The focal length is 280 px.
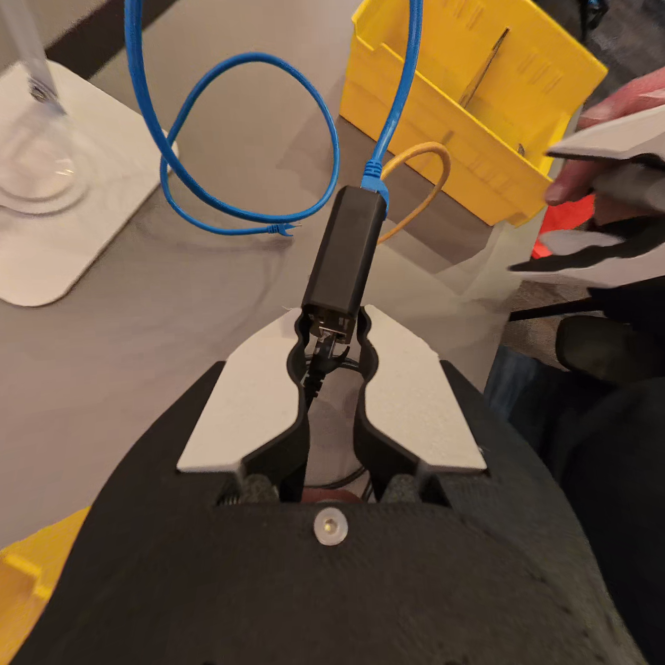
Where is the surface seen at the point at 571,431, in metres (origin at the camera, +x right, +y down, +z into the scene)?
(0.274, 0.113, 0.319)

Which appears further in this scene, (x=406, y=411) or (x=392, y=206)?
(x=392, y=206)

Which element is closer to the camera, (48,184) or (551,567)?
(551,567)

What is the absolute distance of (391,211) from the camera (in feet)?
1.21

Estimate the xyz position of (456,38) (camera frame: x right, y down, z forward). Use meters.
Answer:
(0.172, -0.409, 0.387)

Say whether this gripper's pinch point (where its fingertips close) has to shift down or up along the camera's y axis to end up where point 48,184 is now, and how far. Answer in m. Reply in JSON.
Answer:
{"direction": "up", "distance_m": 0.129}

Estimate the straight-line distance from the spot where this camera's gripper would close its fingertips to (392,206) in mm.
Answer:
288

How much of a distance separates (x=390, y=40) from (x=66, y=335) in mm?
559

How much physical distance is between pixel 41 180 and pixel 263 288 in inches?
8.79

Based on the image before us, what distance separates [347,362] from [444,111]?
0.29 meters

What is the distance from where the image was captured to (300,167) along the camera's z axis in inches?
13.58

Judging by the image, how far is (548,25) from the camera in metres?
0.34

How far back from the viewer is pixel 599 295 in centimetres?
39.4

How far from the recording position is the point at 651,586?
0.23 metres

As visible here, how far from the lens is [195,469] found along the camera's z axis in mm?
62

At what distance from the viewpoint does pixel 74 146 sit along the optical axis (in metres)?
0.28

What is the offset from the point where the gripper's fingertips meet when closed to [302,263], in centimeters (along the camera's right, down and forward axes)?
(-3.6, -7.0, 18.3)

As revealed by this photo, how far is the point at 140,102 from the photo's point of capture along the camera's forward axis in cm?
13.3

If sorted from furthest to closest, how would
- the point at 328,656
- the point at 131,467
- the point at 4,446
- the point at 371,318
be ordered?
the point at 4,446 → the point at 371,318 → the point at 131,467 → the point at 328,656

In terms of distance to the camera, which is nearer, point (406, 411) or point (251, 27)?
point (406, 411)

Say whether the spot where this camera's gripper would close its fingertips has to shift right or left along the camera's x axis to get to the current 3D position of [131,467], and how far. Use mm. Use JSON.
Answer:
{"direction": "left", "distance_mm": 45}

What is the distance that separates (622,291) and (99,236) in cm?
60.7

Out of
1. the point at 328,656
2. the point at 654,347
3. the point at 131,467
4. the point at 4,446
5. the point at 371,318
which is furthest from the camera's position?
the point at 654,347

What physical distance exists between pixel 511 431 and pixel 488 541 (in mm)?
31

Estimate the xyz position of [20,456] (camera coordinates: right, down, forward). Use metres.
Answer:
(-0.263, 0.104, 0.235)

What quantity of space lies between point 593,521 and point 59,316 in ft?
1.77

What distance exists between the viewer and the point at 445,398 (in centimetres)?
7.9
